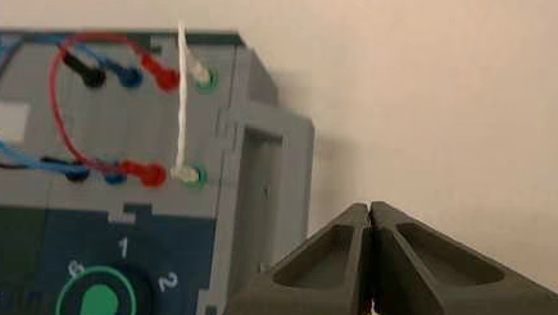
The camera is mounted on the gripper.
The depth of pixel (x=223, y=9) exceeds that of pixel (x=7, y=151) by 94 mm.
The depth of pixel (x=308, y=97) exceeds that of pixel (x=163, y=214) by 84 mm.
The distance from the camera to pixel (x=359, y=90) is 383 mm.
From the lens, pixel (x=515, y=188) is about 347 mm away.
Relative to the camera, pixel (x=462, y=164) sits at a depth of 358 mm.
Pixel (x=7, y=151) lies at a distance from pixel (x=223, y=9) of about 183 mm.
